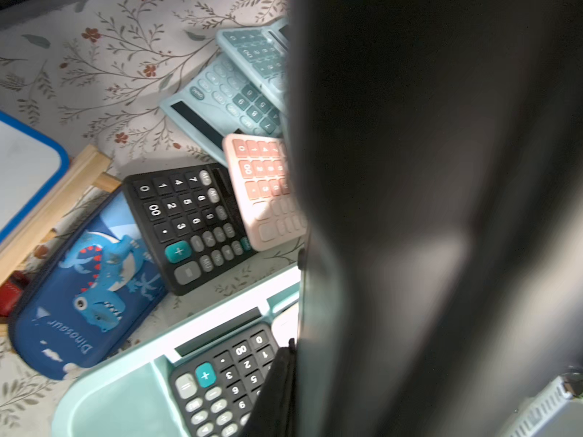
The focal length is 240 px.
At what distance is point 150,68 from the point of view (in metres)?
0.329

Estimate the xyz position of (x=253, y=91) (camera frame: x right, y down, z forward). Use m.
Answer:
(-0.048, -0.156, 0.325)

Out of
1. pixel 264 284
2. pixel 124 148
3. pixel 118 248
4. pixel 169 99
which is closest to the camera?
pixel 264 284

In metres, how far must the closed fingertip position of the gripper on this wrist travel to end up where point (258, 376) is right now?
0.219

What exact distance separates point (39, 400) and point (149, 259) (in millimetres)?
192

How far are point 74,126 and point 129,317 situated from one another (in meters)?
0.218

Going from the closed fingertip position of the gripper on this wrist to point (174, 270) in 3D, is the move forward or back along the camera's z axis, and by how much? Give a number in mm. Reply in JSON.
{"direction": "forward", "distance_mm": 146}

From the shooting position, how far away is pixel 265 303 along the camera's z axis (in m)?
0.293

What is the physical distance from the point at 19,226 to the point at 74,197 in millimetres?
43

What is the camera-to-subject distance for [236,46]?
0.885 ft

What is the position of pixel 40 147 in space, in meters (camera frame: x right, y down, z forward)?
(-0.200, -0.053, 0.210)

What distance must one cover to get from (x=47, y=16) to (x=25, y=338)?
0.338 metres

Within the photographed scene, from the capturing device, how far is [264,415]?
2.49 inches

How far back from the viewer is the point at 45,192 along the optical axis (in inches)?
8.88

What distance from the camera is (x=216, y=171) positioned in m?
0.310

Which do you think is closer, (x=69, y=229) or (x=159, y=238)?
(x=159, y=238)

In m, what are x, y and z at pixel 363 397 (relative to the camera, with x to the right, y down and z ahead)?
(0.017, 0.039, 0.056)

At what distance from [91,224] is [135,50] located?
0.708ft

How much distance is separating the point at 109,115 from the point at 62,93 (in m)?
0.050

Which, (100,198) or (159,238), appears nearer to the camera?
(159,238)

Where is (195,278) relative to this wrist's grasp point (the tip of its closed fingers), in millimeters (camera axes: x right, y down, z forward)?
(-101, 5, 154)

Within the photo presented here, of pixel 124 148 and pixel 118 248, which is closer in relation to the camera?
pixel 118 248

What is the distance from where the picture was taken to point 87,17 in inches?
12.50

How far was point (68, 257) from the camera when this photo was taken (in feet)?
0.879

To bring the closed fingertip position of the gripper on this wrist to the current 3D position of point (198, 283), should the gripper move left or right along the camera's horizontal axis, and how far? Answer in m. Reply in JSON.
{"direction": "left", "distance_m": 0.099}

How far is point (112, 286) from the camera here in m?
0.272

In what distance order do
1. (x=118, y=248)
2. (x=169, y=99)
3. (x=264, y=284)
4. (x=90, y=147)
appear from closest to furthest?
(x=264, y=284)
(x=90, y=147)
(x=118, y=248)
(x=169, y=99)
